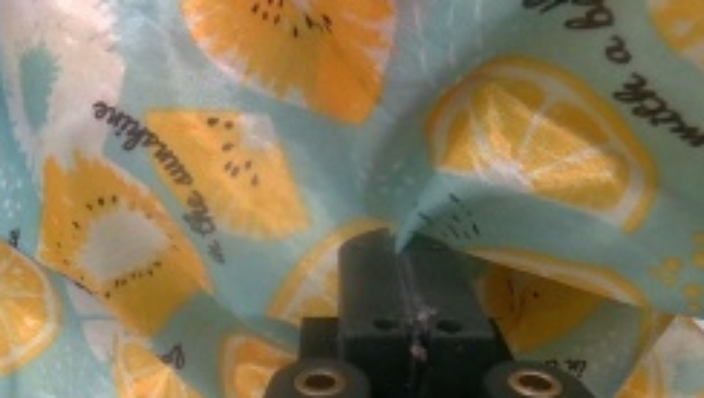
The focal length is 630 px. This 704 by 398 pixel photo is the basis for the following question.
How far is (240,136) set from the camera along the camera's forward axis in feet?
0.378

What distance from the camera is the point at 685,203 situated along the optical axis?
0.088 m

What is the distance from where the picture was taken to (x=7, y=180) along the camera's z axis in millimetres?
147

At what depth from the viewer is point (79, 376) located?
0.542 ft

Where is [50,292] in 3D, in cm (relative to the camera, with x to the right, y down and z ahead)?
(-8.2, 2.5, 16.4)

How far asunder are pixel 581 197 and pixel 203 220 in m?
0.068

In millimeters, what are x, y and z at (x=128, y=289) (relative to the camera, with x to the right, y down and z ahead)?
(-53, 21, 144)

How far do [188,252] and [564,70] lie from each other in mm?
80

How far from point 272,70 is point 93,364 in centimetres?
10.3

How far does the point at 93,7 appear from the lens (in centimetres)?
11.7

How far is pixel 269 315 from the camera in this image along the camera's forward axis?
0.126 metres

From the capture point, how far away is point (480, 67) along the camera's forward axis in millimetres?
89

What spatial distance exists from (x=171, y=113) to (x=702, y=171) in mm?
87

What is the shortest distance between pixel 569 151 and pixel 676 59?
0.68 inches

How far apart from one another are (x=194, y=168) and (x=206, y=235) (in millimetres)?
13

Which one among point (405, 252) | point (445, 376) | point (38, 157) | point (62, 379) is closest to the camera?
point (445, 376)

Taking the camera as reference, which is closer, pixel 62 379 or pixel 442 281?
pixel 442 281

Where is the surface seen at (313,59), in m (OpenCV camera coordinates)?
(-0.006, -0.022, 0.104)

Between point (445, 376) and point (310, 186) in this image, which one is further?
point (310, 186)

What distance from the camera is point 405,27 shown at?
0.090 m

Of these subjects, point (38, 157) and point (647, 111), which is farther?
point (38, 157)

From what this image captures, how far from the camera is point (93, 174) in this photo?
12.8cm

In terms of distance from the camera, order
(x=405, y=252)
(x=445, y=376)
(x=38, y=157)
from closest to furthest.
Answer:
(x=445, y=376), (x=405, y=252), (x=38, y=157)
